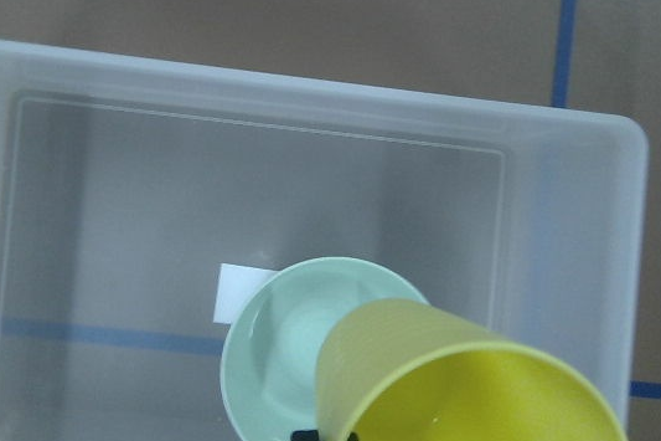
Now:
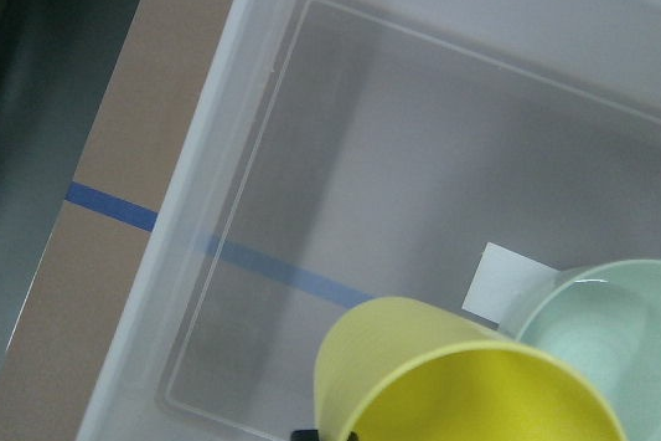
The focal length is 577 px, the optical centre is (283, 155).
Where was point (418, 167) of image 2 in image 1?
[149, 217]
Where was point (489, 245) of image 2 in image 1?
[223, 266]
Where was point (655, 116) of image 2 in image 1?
[330, 129]
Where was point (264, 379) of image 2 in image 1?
[65, 420]
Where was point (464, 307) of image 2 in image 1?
[214, 320]
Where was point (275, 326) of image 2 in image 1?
[63, 375]
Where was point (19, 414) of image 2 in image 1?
out of view
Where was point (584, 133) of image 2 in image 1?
[277, 157]
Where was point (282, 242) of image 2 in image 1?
[51, 308]
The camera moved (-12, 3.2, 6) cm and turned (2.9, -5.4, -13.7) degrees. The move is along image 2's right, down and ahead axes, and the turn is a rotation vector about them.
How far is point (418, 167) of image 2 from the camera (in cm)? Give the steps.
In image 1: (149, 217)
Lens distortion: small
Without the rotation = (149, 217) rotated by (-2.9, 5.4, 13.7) degrees = (190, 218)
Parallax in x = 190 - 418 = -228 px
Pixels from centre = 190 - 283 = -93 px
Depth = (focal length * move right - pixels from centre * move ahead) / parallax = (577 * (-12) - (-93) * 6) / (-228) = (-6924 - (-558)) / (-228) = -6366 / (-228) = 27.9 cm
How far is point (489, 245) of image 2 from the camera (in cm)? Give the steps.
In image 1: (223, 266)
Lens distortion: small
Without the rotation = (223, 266) rotated by (-2.9, 5.4, 13.7) degrees = (249, 284)
Parallax in x = 249 - 489 = -240 px
Pixels from centre = 249 - 283 = -34 px
Depth = (focal length * move right - pixels from centre * move ahead) / parallax = (577 * (-12) - (-34) * 6) / (-240) = (-6924 - (-204)) / (-240) = -6720 / (-240) = 28.0 cm
